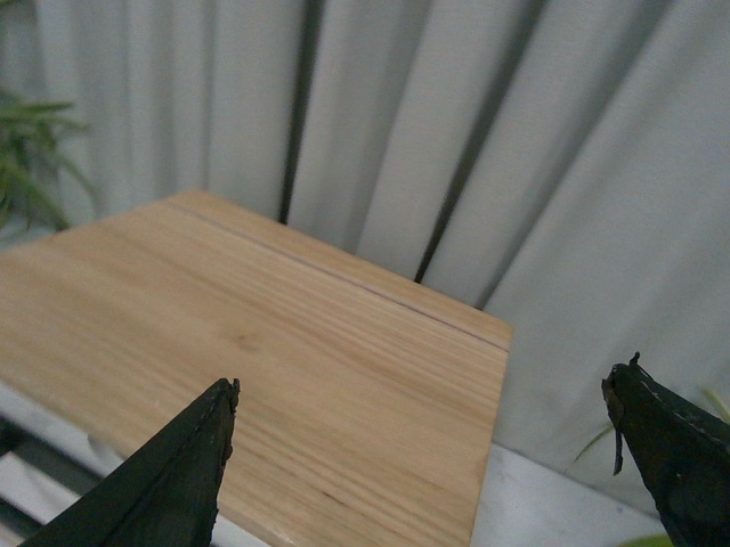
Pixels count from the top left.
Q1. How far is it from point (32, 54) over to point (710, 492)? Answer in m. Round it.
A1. 0.76 metres.

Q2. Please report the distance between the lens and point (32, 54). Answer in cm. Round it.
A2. 57 centimetres.

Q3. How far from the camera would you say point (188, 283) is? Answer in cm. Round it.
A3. 34 centimetres.

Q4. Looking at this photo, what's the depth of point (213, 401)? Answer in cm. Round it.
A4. 9 centimetres.

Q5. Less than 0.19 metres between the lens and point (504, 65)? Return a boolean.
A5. False

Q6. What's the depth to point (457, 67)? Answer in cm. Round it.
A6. 36 centimetres.

